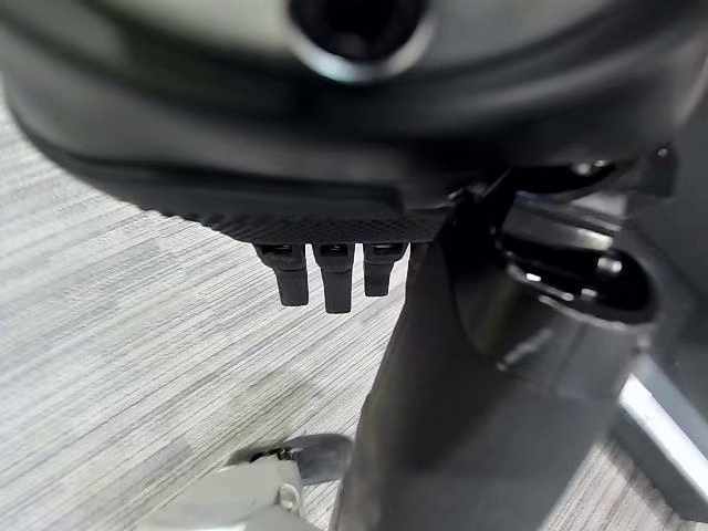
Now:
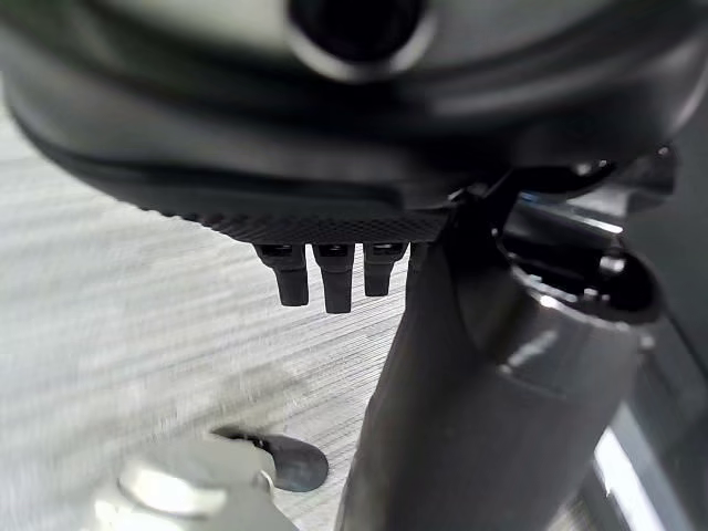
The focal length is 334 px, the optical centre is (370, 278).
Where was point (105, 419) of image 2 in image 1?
[136, 474]
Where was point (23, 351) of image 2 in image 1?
[36, 429]
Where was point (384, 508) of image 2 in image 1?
on the gripper
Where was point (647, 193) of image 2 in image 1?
on the gripper
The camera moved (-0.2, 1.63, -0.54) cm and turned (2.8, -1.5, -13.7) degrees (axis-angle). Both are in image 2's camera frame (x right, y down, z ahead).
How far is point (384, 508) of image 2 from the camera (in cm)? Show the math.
In image 1: it moves with the camera, so can't triangulate
Estimated depth ~ 8.8 cm
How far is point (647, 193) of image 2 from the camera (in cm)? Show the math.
In image 1: it moves with the camera, so can't triangulate
Estimated depth ~ 6.6 cm
